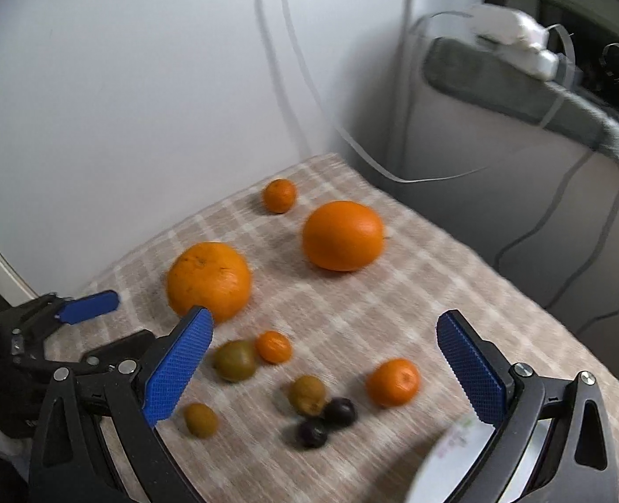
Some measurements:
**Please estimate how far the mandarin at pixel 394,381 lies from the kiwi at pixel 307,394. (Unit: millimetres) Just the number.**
59

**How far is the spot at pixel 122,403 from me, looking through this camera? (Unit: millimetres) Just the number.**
50

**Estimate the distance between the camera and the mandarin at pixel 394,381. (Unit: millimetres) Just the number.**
161

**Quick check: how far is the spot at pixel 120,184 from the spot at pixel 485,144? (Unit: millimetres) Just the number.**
464

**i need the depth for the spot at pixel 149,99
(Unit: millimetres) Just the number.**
194

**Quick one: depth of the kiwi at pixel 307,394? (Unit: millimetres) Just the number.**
166

